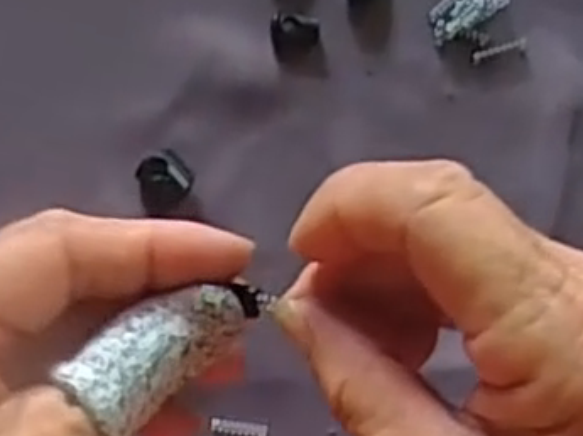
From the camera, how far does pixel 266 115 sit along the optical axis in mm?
328

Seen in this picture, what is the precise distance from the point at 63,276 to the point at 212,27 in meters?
0.111

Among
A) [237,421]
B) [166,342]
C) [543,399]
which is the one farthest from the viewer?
[237,421]

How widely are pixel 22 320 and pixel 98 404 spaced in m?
0.024

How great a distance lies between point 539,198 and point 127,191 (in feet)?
0.385

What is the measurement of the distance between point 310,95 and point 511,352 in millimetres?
139

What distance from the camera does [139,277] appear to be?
251mm

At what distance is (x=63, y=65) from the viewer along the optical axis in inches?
12.72

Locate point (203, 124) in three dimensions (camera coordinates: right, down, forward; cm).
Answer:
(-2.5, -2.7, 32.5)

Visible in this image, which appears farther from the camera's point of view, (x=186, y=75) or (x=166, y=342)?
(x=186, y=75)

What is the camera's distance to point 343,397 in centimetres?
24.0

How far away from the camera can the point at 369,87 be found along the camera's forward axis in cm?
33.1

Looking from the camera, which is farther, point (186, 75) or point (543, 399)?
point (186, 75)

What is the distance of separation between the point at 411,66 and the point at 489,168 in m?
0.037

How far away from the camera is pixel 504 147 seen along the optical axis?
1.079 feet

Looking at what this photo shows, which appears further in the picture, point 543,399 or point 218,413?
point 218,413

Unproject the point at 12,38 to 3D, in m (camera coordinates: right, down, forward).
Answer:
(-0.078, -0.051, 0.321)

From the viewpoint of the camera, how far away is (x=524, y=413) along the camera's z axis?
21.0cm

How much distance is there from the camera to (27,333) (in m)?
0.242

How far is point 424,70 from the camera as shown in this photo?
33.2 cm

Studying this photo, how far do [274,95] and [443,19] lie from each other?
0.055 meters

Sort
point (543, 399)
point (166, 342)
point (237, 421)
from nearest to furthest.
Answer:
point (543, 399)
point (166, 342)
point (237, 421)

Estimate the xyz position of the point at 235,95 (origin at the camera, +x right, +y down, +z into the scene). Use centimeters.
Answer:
(-1.6, -3.5, 32.7)
